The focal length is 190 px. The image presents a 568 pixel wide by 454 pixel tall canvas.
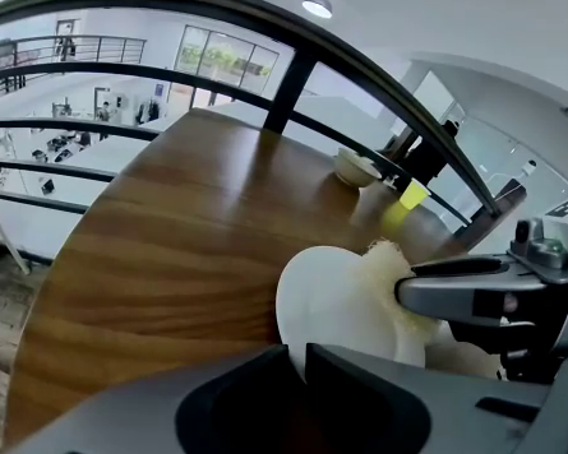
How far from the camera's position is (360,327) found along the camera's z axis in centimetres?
13.8

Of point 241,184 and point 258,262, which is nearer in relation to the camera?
point 258,262

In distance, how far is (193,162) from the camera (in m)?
0.248

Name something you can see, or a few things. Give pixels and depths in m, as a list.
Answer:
- sponge (384, 262): 0.153 m
- plate (332, 299): 0.145 m

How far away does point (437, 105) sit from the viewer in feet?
9.688

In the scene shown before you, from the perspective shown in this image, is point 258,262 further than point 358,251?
No

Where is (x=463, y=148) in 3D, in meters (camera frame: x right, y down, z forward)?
(3.605, -1.746, 2.935)

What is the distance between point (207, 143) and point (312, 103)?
1915 mm

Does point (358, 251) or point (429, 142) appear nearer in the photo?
point (358, 251)

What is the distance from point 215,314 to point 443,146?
916 millimetres

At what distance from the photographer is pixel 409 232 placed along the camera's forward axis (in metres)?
0.392

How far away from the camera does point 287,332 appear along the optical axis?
0.121 meters

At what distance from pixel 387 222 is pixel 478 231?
4.454 feet

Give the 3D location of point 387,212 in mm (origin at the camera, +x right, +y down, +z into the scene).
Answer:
(240, -39, 418)

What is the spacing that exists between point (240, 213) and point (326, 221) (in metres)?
0.122

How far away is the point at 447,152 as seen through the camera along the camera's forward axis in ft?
2.060

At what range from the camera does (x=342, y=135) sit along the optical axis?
585mm

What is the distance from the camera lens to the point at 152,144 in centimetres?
24.3
